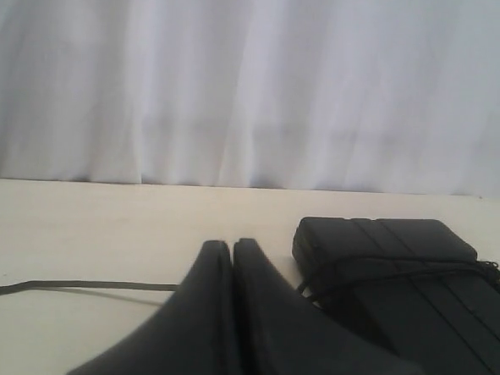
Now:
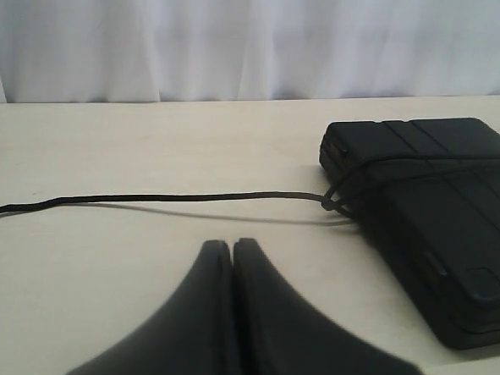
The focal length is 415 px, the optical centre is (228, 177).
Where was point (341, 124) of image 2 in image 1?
[313, 219]
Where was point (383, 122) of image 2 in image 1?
[352, 219]
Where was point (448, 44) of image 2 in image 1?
[412, 147]
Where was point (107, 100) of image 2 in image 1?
[90, 180]
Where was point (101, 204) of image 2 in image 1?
[71, 289]
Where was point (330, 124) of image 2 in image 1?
[302, 219]
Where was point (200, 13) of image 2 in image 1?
[187, 107]
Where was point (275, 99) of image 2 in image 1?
[252, 187]
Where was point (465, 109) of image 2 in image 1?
[430, 207]
